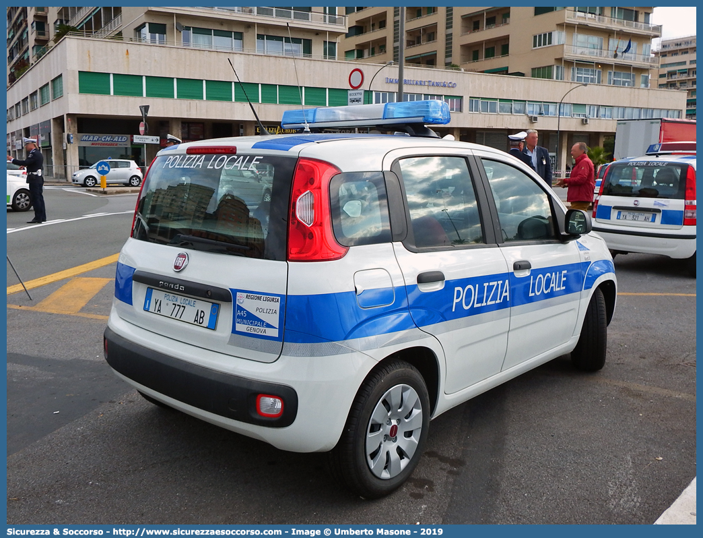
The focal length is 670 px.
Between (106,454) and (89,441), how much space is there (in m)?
0.22

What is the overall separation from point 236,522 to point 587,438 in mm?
2094

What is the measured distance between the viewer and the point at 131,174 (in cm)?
3600

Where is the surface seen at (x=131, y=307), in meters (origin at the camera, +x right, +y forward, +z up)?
(-1.17, 3.58, -0.20)

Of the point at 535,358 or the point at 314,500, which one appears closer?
the point at 314,500

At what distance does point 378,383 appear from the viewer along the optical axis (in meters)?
3.04

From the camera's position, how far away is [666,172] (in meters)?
9.13

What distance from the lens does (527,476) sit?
11.3ft

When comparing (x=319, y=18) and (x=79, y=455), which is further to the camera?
(x=319, y=18)

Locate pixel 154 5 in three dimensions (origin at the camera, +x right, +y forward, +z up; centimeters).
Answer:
(-1332, 4556, 1782)

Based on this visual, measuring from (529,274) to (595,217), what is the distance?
6501mm

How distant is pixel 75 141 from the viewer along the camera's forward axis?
45000 millimetres

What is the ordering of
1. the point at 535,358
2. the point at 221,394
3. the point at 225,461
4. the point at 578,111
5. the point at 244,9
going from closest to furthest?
the point at 221,394 < the point at 225,461 < the point at 535,358 < the point at 244,9 < the point at 578,111

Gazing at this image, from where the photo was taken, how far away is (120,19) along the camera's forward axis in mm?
51125

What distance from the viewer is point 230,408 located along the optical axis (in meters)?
2.97

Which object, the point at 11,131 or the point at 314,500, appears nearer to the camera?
the point at 314,500

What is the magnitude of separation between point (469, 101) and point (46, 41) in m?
46.2

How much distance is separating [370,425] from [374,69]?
5251 centimetres

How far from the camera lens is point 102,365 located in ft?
16.7

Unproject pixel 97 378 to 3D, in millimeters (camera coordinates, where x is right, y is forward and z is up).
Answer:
(-1802, 4789, -778)

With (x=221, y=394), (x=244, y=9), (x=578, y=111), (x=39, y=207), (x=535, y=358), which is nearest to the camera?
(x=221, y=394)

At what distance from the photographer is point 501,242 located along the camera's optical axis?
3895mm

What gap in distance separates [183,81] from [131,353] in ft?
151
